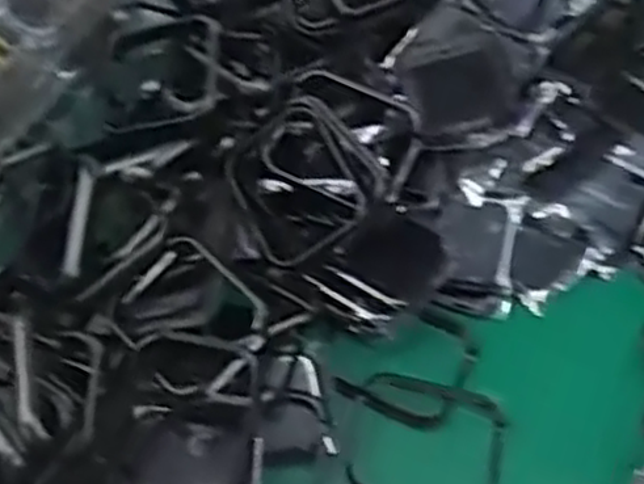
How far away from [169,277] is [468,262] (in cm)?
9.3

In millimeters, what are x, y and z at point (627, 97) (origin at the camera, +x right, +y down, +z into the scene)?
(104, -49, 313)

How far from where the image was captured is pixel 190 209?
282 millimetres

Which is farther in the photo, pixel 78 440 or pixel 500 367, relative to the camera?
pixel 500 367

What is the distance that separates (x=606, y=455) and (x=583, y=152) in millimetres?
101

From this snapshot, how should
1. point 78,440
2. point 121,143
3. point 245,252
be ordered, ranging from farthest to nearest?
point 121,143 > point 245,252 > point 78,440

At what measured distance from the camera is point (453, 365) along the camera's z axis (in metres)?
0.27

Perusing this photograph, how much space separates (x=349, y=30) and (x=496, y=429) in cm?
13.7

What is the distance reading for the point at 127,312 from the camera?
25.6 cm

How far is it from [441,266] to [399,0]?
0.296ft

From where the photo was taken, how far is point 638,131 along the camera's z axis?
0.31 metres

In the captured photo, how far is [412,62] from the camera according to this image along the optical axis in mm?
299

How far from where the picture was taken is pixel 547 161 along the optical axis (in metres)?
0.29

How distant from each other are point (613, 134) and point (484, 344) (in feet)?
0.29

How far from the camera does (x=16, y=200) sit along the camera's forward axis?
0.919 feet

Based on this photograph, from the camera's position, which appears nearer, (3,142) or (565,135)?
(3,142)

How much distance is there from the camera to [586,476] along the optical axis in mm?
259

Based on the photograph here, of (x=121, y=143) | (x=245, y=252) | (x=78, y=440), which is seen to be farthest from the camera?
(x=121, y=143)

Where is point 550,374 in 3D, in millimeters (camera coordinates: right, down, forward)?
(70, 41, 277)

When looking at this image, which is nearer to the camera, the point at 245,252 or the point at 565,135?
the point at 245,252

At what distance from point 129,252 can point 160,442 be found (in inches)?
2.26

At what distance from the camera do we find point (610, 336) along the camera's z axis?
28.2 centimetres

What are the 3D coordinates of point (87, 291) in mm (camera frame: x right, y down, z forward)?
(-69, 15, 257)
